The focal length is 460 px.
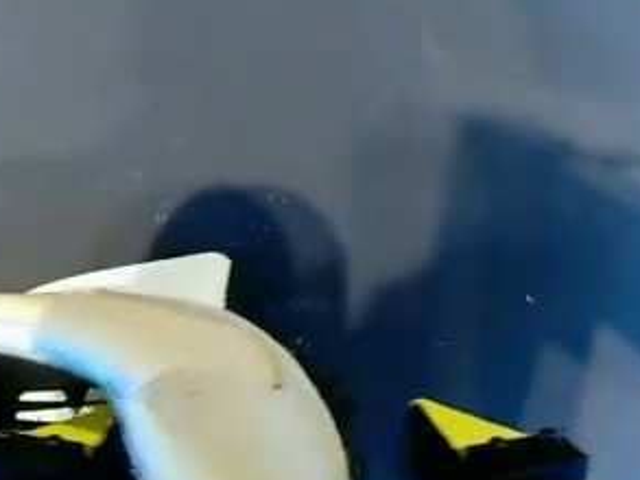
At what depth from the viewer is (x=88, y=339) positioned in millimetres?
77

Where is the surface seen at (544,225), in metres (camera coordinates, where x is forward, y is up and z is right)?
(0.193, 0.006, 0.103)

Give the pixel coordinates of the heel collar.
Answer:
[204,402]

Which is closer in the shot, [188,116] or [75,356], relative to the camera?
[75,356]

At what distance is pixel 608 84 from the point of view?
0.707 ft

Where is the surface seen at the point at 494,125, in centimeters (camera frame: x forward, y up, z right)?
(18.9, 5.0, 7.8)

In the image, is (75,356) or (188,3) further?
(188,3)

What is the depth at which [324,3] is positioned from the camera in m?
0.173

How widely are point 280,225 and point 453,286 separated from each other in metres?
0.073

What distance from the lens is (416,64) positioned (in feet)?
0.594

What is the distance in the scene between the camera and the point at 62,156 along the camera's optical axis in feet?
0.470

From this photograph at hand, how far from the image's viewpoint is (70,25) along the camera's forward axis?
14.6 centimetres

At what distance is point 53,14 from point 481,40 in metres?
0.187

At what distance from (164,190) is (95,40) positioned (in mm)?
67

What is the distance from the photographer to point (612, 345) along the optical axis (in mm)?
202

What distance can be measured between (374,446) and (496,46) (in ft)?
0.605

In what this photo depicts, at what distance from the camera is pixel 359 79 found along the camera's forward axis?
174 millimetres

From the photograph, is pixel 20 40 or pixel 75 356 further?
pixel 20 40
